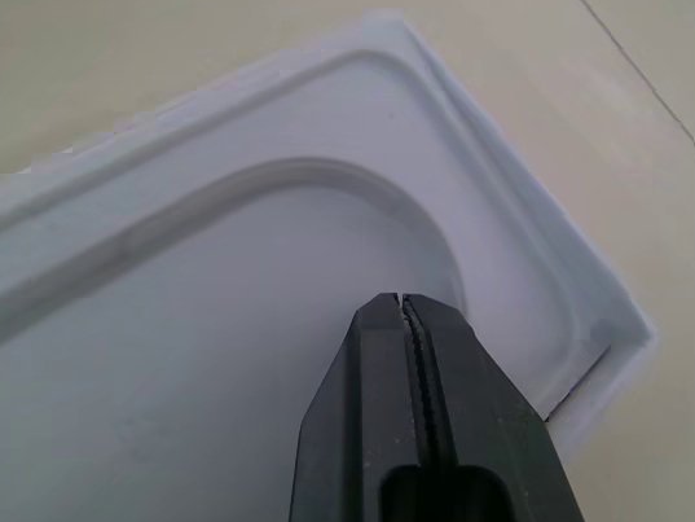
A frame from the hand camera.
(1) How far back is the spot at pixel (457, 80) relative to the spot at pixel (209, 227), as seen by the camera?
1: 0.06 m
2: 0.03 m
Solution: 2
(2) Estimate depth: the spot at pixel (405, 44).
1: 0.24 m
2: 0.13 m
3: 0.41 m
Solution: 2
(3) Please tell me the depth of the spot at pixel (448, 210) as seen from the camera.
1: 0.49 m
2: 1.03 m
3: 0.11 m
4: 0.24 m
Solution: 3
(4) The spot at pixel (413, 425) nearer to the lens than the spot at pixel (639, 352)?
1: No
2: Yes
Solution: 2
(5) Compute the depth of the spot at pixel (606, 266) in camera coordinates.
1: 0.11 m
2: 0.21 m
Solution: 1
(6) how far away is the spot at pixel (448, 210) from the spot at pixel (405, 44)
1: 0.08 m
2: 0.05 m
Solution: 2
